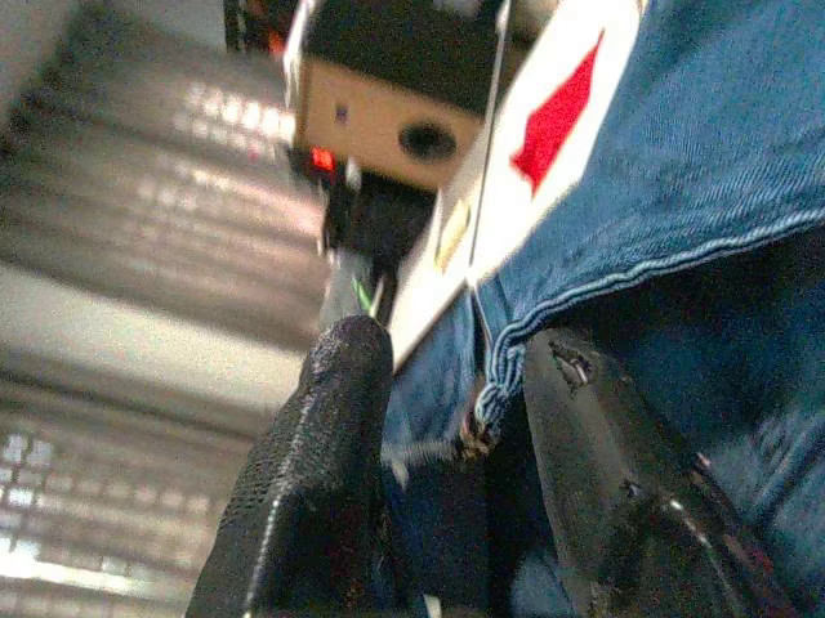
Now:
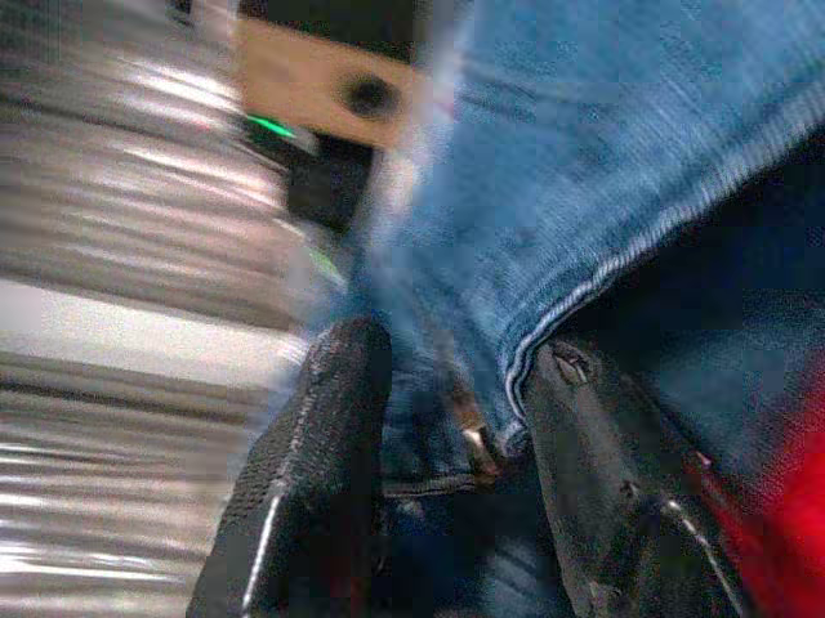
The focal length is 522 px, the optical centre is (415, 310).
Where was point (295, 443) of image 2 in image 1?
on the gripper
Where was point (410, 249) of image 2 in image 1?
hidden
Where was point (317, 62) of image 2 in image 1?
[378, 104]
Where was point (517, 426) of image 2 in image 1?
on the gripper
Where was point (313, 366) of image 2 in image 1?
on the gripper
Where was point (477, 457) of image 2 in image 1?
on the gripper
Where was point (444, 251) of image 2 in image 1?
hidden
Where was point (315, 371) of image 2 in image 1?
on the gripper
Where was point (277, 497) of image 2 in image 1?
on the gripper
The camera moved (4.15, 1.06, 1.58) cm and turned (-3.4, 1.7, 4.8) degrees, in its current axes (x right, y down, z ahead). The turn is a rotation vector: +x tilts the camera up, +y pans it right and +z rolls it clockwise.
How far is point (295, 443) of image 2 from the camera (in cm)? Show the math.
Match in image 1: it moves with the camera, so can't triangulate
Depth by eye ≈ 6.1 cm
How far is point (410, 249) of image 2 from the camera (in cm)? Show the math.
Match in image 1: hidden, so can't triangulate
Depth by eye ≈ 15.6 cm
